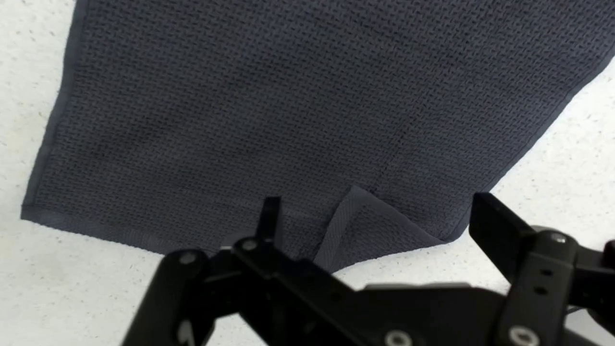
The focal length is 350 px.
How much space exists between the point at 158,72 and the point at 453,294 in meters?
0.227

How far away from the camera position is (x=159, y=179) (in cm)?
27.7

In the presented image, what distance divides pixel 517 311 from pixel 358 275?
0.915 feet

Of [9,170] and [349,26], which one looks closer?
[349,26]

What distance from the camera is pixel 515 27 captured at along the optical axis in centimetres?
23.8

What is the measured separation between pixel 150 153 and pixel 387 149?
183mm

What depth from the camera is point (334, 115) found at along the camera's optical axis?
0.263 meters

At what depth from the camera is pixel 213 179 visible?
282mm

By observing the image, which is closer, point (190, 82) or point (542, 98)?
point (190, 82)

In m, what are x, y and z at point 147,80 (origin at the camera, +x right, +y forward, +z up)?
(-0.113, 0.241, 0.061)

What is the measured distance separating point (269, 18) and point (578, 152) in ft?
0.891

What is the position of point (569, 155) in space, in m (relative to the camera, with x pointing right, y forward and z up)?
(0.216, 0.293, 0.011)

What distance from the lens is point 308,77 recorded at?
248mm

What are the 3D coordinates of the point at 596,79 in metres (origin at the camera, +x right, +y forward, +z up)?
(0.215, 0.263, 0.068)

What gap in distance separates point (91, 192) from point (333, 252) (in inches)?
8.16

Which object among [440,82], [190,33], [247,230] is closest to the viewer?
[190,33]

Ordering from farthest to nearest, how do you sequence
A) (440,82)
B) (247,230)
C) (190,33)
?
1. (247,230)
2. (440,82)
3. (190,33)

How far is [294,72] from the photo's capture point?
0.806 feet

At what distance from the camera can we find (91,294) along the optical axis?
0.336 m

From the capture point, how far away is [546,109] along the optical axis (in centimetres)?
27.0

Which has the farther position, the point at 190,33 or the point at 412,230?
the point at 412,230

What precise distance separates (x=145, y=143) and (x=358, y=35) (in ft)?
0.569

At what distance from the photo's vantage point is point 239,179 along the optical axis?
28.4cm
